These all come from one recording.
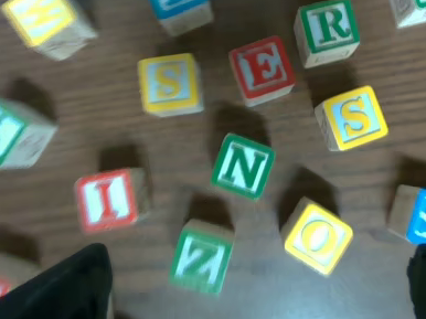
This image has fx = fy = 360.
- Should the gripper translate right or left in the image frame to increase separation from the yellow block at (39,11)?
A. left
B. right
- B.
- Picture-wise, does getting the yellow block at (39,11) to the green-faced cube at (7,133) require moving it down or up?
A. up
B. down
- B.
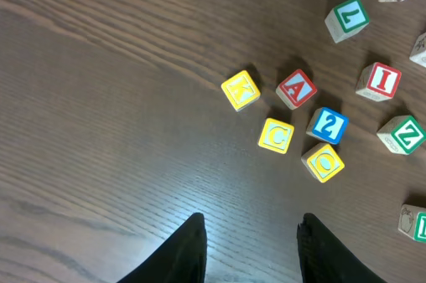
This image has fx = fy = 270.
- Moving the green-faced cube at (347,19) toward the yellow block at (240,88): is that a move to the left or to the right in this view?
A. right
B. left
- B.
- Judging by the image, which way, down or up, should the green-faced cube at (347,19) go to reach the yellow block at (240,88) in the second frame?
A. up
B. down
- B.
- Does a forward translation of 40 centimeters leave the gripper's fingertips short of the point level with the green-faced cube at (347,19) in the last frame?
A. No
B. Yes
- A.
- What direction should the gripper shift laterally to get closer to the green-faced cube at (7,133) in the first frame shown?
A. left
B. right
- A.
